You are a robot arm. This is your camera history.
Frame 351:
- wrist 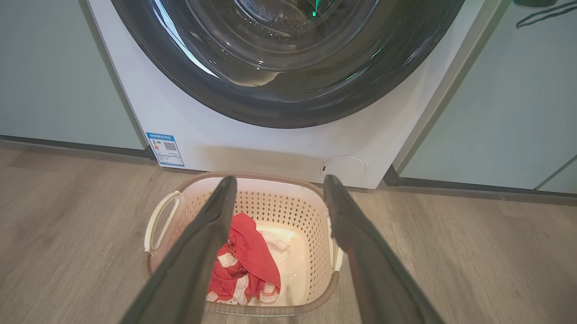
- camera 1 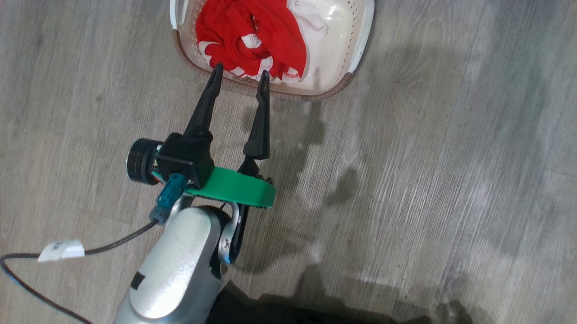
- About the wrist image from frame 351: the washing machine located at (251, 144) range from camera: 516 millimeters
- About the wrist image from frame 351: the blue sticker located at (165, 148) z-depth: 551 millimeters
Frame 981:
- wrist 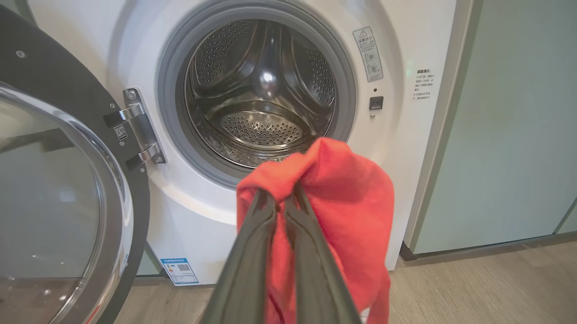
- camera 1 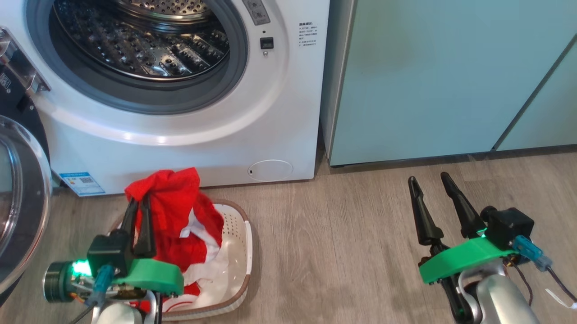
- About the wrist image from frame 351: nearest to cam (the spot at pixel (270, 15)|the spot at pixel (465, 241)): the spot at pixel (270, 15)
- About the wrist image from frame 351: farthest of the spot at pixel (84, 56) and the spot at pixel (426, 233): the spot at pixel (426, 233)
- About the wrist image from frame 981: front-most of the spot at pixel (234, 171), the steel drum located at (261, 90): the steel drum located at (261, 90)
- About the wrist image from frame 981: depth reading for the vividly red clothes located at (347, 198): 109 millimeters
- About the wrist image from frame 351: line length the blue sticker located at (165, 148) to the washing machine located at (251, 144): 224 millimeters
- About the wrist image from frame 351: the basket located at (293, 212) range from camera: 486 millimeters
